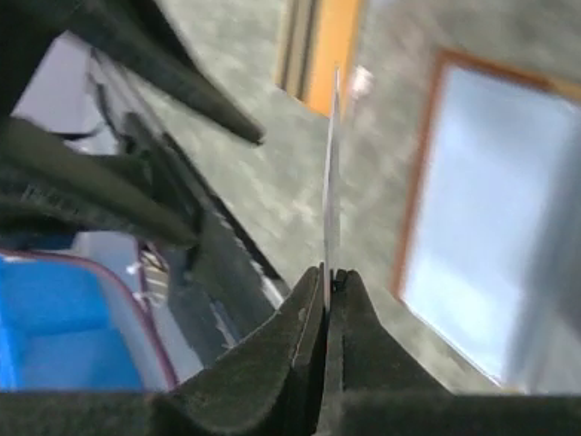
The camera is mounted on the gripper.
**Pixel 201,209 is how far from the camera?
1. 23.3 cm 2. 47.6 cm**
2

**What's the range from the camera to pixel 560,103?
1. 6.2 cm 2. 18.0 cm 3. 30.7 cm 4. 10.6 cm**
2

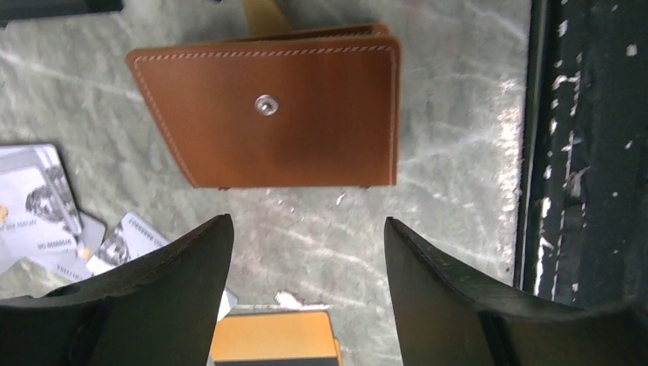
**Pixel 70,260 is how far from the camera?
1. 48.0 cm 2. 23.7 cm 3. 11.7 cm**
2

**What's the range from the camera to pixel 113,135?
1. 20.6 cm 2. 32.0 cm 3. 13.2 cm 4. 8.5 cm**
1

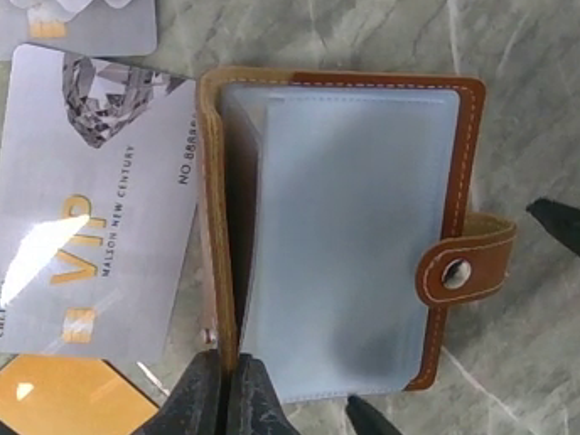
**Pixel 98,142 is how far from the camera?
1. 30.9 cm 2. 19.4 cm 3. 49.3 cm**
2

**What's the range from the camera to pixel 395,95?
1. 20.6 cm 2. 38.5 cm**
1

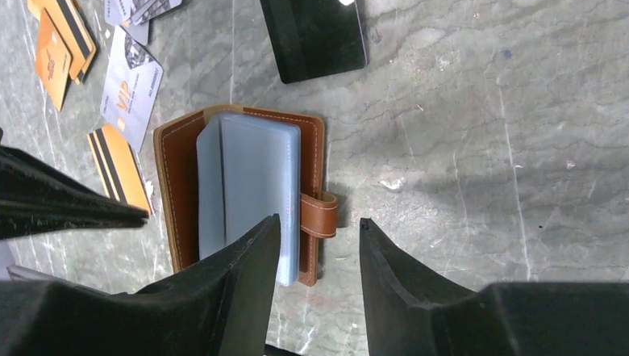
**Pixel 240,348 is how far from the camera?
1. 8.6 cm 2. 4.0 cm**
1

**What's the range from the camera to pixel 192,300?
1. 13.7 cm 2. 6.1 cm 3. 9.2 cm**
2

